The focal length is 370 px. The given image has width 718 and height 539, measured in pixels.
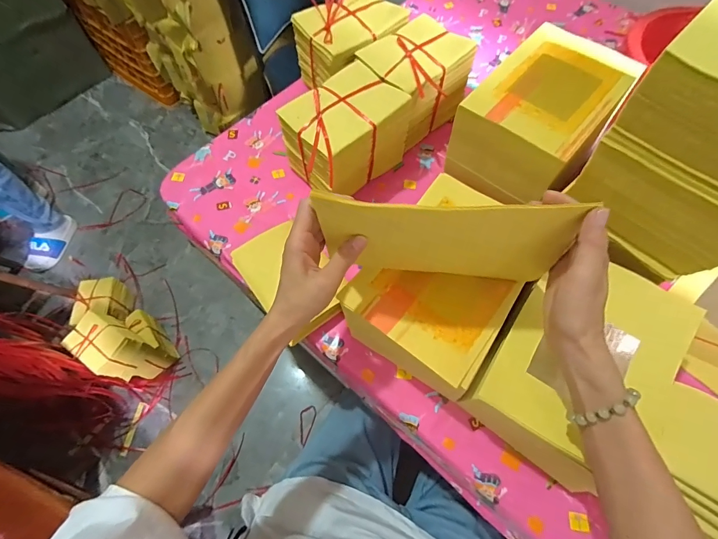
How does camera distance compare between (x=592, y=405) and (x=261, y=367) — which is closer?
(x=592, y=405)

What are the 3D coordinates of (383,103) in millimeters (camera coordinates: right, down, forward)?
(35, -237, 529)

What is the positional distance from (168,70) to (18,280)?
90.7 cm

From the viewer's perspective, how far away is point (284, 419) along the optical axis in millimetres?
1157

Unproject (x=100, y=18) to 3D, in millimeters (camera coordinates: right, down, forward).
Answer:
(-1013, -984, 1449)

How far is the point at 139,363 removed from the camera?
3.612 feet

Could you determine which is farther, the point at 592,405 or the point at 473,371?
the point at 473,371

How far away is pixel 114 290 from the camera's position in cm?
122.1

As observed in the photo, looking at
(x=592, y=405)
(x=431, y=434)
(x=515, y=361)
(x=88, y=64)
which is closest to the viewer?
(x=592, y=405)

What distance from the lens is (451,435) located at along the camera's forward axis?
1.491 feet

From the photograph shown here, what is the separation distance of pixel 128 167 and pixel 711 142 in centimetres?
180.8

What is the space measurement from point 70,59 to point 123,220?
0.727 meters

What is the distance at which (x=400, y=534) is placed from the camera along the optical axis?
1.730 ft

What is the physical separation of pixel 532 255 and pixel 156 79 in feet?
5.875

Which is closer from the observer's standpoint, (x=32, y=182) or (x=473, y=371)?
(x=473, y=371)

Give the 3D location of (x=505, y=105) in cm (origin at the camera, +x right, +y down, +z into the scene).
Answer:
(19.5, -21.8, 49.2)

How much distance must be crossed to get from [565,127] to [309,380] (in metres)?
0.990

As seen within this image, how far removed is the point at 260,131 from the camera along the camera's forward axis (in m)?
0.673

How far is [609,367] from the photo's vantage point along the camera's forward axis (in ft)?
0.935

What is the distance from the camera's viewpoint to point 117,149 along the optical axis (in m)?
1.551

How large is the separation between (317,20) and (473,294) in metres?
0.513

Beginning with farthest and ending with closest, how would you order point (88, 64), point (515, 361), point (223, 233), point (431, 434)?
1. point (88, 64)
2. point (223, 233)
3. point (431, 434)
4. point (515, 361)

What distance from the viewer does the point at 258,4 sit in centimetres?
111.4
